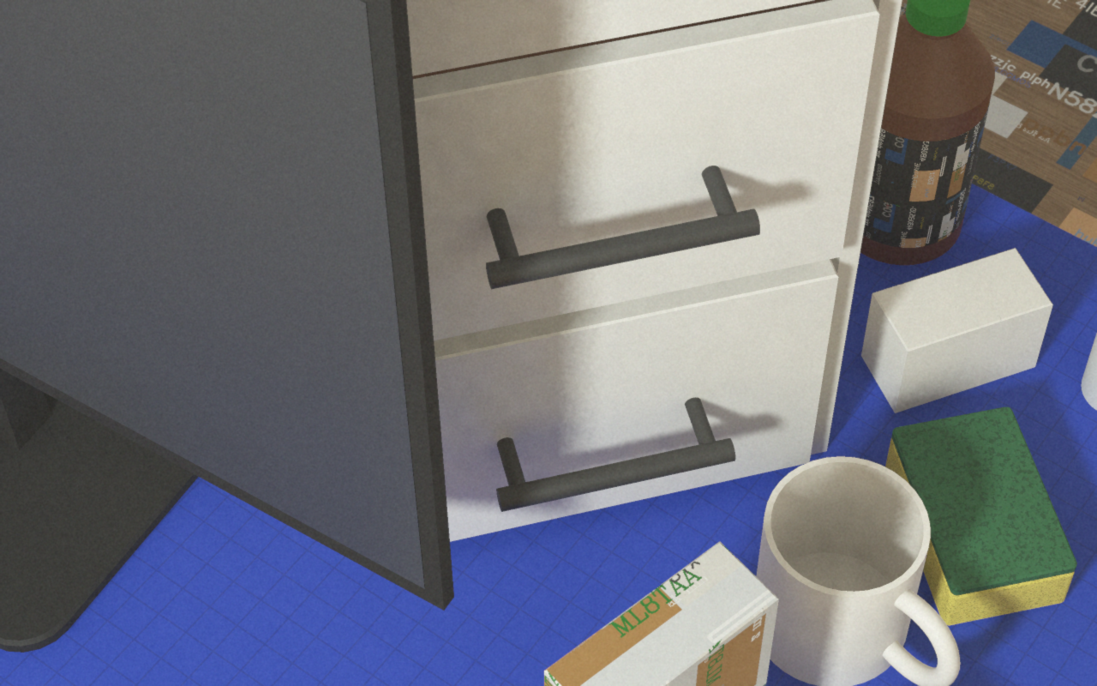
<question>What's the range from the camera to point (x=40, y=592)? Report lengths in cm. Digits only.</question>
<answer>106.5</answer>
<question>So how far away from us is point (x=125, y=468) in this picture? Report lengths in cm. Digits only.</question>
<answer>110.7</answer>
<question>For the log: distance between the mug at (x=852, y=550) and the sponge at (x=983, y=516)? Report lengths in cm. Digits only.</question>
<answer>6.5</answer>
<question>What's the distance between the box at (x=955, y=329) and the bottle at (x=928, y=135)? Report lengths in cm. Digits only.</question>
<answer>9.9</answer>
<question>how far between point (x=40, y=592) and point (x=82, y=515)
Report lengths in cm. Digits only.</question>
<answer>4.6</answer>
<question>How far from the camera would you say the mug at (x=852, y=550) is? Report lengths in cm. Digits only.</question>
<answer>107.6</answer>
